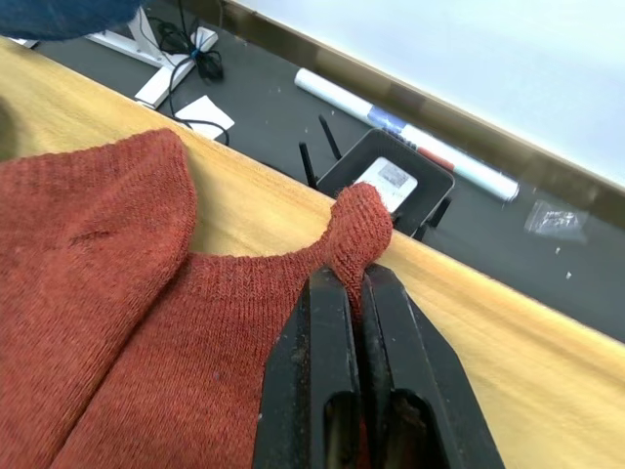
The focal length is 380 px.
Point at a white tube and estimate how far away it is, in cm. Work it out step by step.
Position in the image: (461, 163)
Edge pixels: (297, 73), (517, 194)
Apparent span = sqrt((517 - 297)^2 + (194 - 73)^2) = 251 px
True span ≈ 62.0 cm
Depth = focal length * true span / apparent span = 380 * 62.0 / 251 = 93.9 cm
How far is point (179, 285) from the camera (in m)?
0.106
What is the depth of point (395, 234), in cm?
10.9
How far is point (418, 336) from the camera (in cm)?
6.9
